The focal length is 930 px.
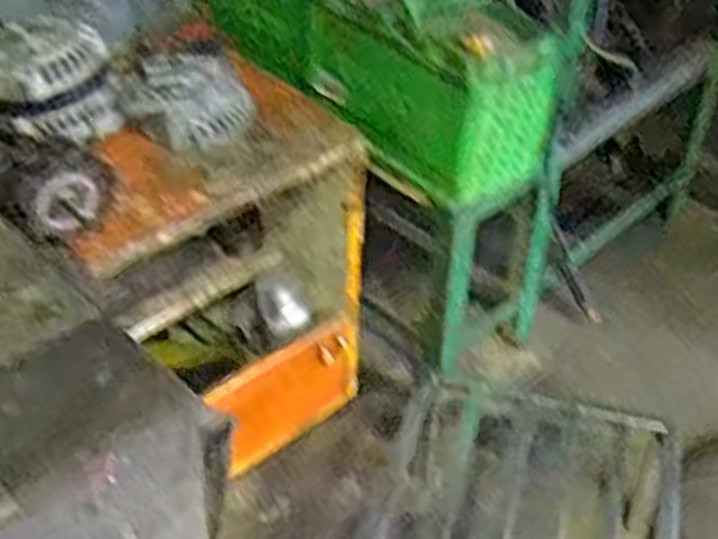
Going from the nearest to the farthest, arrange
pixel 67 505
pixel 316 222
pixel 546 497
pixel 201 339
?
pixel 67 505 → pixel 546 497 → pixel 316 222 → pixel 201 339

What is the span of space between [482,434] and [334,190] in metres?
0.402

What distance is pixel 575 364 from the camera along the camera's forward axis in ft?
4.835

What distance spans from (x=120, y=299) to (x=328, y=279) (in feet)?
0.953

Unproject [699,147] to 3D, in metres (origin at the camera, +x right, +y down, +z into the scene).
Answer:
(0.671, -0.241, 1.788)

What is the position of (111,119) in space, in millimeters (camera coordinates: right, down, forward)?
(-280, -171, 1078)

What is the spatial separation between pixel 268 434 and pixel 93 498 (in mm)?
686

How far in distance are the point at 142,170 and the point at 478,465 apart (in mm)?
608

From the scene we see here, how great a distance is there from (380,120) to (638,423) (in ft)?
1.695

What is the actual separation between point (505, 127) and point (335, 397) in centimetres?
50.8

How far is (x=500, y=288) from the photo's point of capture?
1425mm

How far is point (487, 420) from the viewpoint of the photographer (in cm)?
131.2

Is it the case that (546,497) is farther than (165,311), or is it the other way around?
(165,311)

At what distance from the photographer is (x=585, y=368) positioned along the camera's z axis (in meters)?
1.470

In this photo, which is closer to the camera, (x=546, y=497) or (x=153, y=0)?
(x=546, y=497)

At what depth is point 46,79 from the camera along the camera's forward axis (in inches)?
39.88

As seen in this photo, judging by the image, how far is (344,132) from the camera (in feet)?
3.724

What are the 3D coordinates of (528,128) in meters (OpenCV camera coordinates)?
(0.217, -0.180, 1.173)

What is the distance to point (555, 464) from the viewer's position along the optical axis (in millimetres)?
1157

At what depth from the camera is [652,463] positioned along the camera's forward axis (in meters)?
1.137

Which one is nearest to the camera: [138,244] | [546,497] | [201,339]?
[138,244]

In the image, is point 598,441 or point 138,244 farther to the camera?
point 598,441

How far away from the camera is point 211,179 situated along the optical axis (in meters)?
1.094
